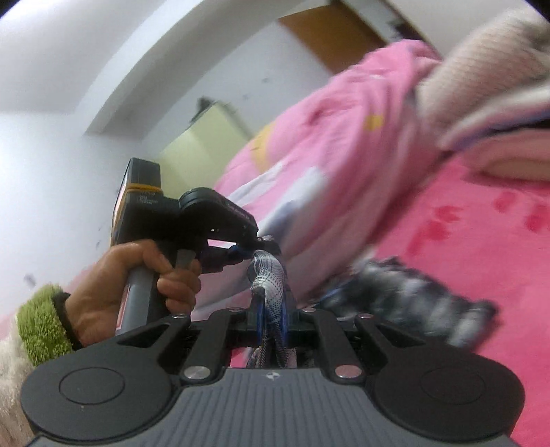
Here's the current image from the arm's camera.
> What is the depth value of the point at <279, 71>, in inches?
89.9in.
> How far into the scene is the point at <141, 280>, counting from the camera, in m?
I'd say 0.157m.
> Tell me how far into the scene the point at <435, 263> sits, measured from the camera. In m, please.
Roughly 0.285m from the viewpoint.
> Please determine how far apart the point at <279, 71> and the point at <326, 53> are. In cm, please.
~54.6cm
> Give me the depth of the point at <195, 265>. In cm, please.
The depth is 20.2cm.
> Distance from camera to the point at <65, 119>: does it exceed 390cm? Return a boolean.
false
